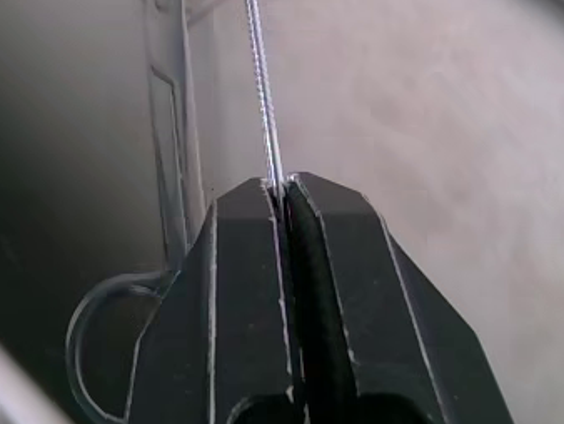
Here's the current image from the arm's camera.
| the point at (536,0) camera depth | 0.168 m. |
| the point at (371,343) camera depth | 0.063 m. |
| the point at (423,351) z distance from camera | 0.064 m. |
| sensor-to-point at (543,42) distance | 0.164 m. |
